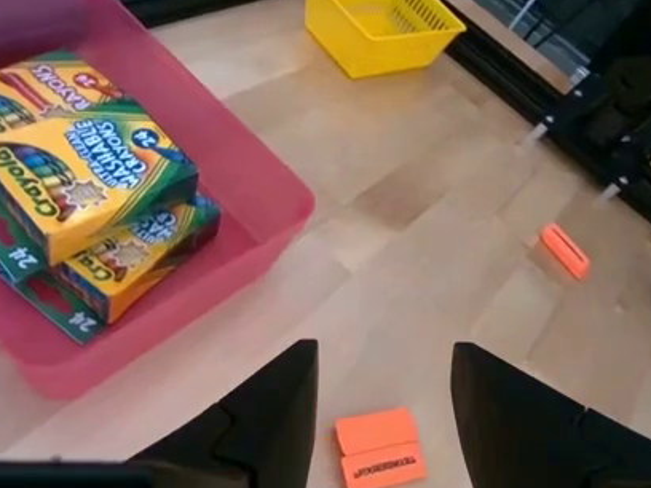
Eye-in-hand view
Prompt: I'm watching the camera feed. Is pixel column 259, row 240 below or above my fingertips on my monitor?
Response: Above.

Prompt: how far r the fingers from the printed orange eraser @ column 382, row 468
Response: About 21.5 cm.

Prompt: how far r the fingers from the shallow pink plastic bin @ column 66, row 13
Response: About 39.4 cm.

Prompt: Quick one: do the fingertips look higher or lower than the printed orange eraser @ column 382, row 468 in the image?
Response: Higher.

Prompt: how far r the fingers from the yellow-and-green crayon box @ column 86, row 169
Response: About 24.4 cm.

